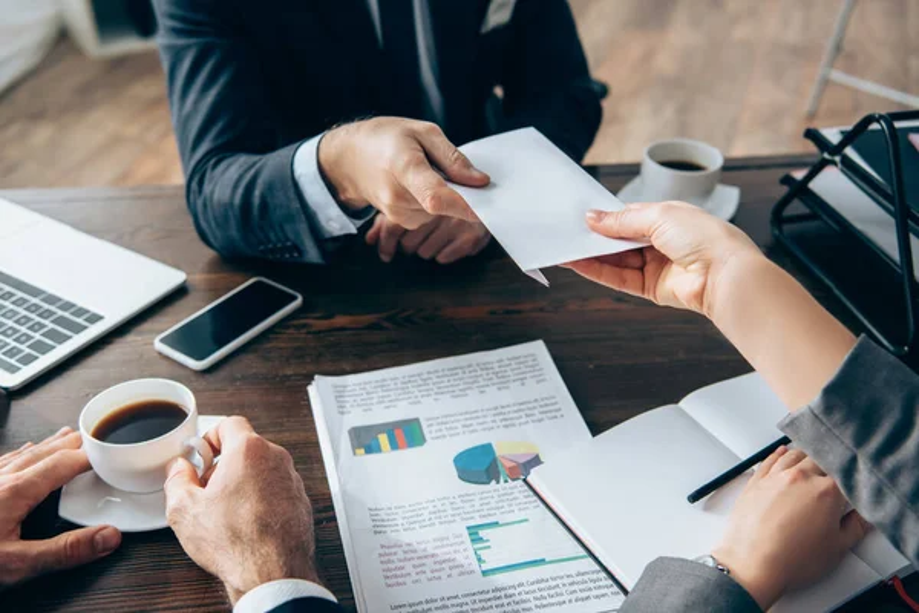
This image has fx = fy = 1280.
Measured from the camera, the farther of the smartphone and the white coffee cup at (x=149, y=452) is the smartphone.
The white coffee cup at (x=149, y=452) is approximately 0.083m in width.
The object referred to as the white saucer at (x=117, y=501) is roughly 0.134m long.
